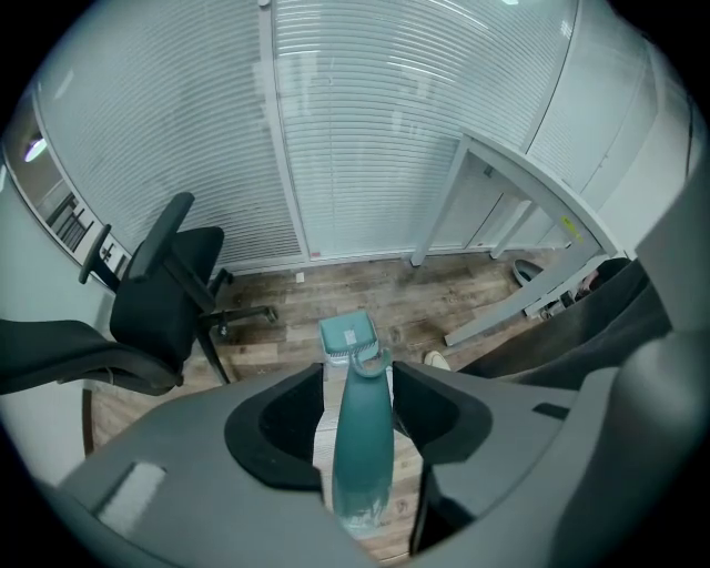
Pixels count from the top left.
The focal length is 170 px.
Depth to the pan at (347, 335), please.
It's roughly 764mm from the lens.

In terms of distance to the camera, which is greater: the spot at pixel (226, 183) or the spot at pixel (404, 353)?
That's the spot at pixel (404, 353).

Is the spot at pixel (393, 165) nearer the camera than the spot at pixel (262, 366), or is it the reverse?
It's the spot at pixel (393, 165).

